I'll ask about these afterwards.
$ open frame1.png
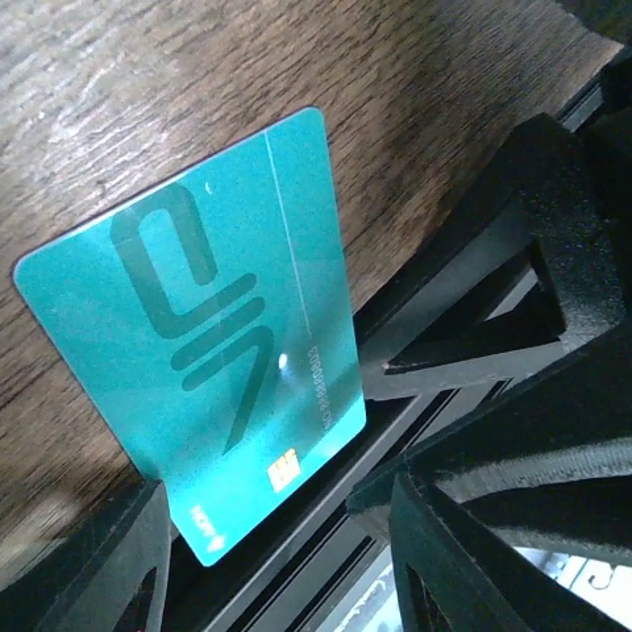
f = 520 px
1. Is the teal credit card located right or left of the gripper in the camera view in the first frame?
left
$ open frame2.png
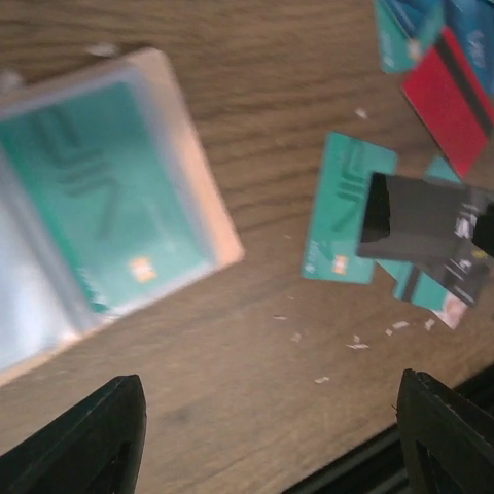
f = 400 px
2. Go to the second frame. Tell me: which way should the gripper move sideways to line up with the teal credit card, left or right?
right
